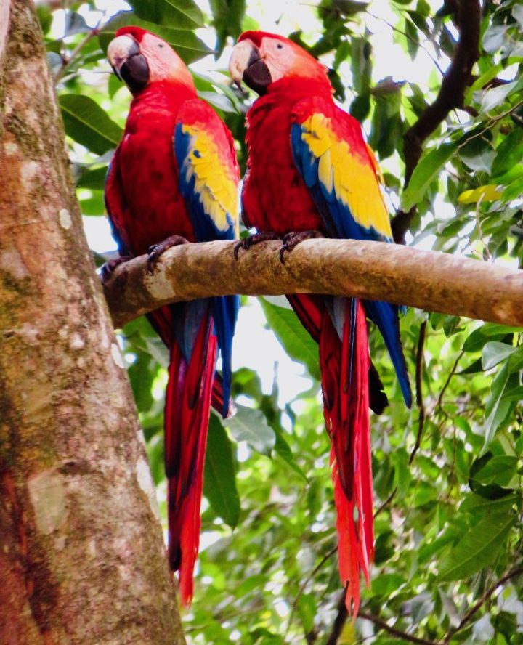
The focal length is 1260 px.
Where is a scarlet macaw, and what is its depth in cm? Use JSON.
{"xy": [295, 210], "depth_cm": 177.2}
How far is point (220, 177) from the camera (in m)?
1.86
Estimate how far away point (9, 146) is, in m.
1.46
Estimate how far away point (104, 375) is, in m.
1.38
